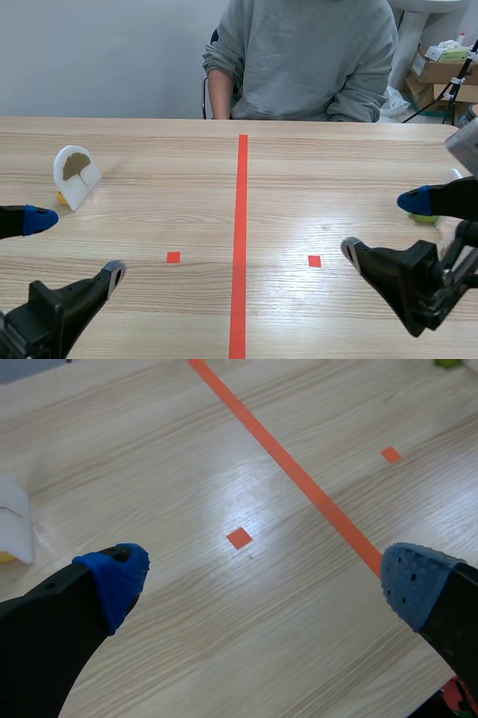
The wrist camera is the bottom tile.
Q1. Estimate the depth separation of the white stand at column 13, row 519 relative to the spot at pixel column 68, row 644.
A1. 21.1 centimetres

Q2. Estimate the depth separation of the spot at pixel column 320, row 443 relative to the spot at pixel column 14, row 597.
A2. 7.0 centimetres

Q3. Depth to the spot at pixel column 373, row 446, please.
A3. 34.3 centimetres

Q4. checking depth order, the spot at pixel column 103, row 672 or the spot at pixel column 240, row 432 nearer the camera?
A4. the spot at pixel column 103, row 672

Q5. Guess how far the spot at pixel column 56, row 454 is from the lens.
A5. 34.8 centimetres

